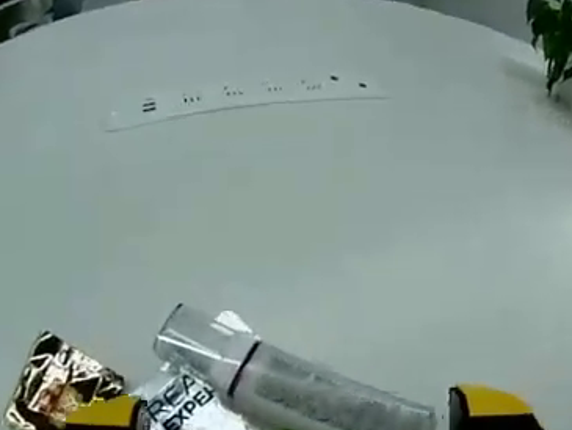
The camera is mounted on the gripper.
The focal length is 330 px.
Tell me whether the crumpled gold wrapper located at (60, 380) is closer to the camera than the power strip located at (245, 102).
yes
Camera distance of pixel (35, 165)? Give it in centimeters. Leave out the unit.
23.2
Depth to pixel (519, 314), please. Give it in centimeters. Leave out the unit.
18.0
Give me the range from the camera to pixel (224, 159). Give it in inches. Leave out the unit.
9.8
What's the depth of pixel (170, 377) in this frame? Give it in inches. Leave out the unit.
5.5
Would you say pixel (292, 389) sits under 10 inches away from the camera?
yes
